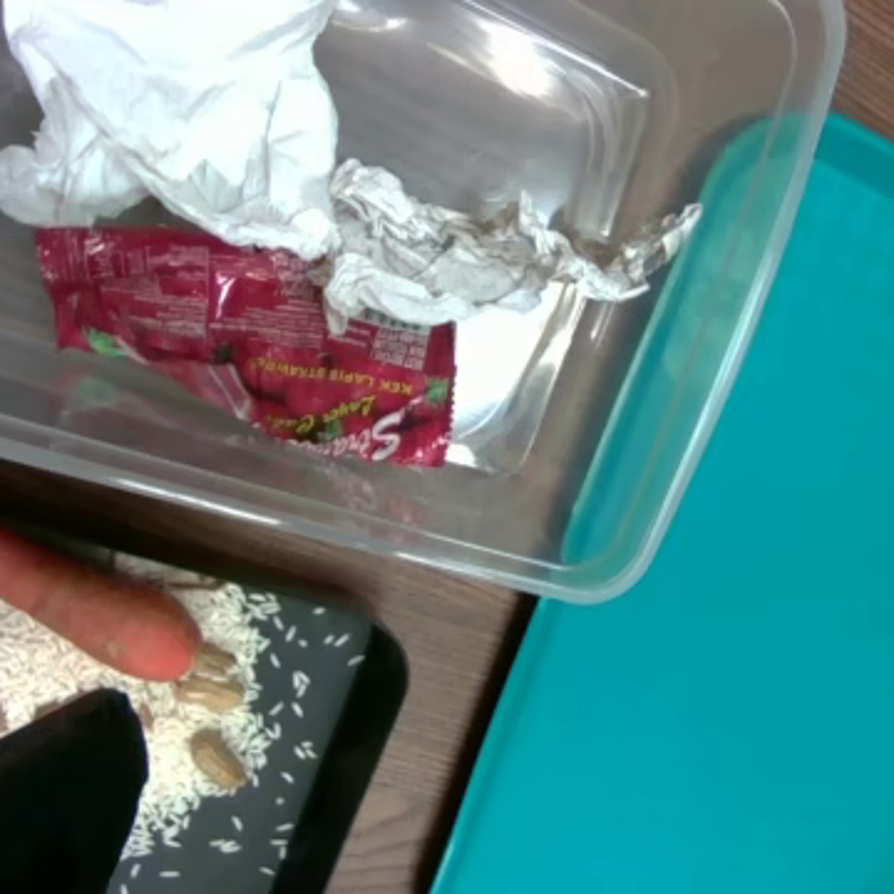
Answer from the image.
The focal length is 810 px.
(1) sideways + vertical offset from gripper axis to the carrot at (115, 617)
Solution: 13.8 centimetres left / 9.6 centimetres down.
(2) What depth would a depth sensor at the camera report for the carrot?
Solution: Approximately 26.8 centimetres.
